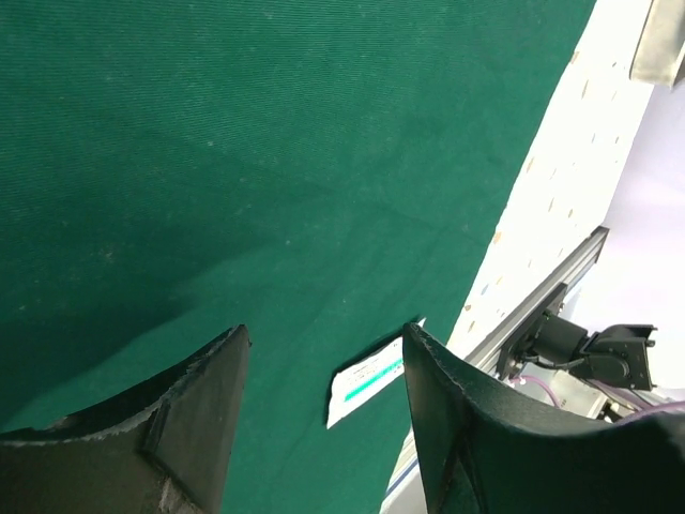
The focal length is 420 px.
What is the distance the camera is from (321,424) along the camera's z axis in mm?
265

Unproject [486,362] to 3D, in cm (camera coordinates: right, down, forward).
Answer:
(16.9, 12.6, 51.2)

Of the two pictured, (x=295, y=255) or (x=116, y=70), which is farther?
(x=295, y=255)

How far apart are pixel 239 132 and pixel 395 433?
0.31 meters

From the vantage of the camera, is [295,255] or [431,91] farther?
[431,91]

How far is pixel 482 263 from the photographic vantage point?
1.214 ft

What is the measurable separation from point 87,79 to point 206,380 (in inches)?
3.25

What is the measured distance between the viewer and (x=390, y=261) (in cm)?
24.9

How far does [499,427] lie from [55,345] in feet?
0.42

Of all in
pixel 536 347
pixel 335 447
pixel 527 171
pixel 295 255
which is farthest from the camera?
pixel 536 347

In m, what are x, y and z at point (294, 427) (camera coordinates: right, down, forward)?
(-0.032, 0.098, 0.244)

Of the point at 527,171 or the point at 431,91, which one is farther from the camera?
the point at 527,171

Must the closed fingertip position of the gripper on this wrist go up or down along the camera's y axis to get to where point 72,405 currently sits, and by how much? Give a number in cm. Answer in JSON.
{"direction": "down", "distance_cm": 2.4}

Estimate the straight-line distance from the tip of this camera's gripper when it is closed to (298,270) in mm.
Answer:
51

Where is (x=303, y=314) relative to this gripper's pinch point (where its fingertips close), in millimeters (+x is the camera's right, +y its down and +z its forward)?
(-15, 2, 60)

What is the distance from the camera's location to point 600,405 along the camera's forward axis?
940mm

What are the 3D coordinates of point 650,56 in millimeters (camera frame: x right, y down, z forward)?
(334, -227, 458)

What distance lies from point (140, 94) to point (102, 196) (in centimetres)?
3.1

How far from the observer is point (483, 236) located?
338 millimetres

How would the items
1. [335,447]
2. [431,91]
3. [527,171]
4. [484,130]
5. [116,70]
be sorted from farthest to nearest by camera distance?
[527,171]
[335,447]
[484,130]
[431,91]
[116,70]

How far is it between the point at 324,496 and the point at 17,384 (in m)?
0.25

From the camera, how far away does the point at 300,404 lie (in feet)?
0.78

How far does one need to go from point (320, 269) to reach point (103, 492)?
15.1 cm

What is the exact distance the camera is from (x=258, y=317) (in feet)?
0.61

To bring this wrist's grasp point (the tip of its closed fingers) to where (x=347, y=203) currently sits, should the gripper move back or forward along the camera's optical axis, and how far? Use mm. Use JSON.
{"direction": "forward", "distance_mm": 52}

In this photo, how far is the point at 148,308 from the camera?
14.5 centimetres

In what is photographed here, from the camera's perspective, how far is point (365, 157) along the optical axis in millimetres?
196
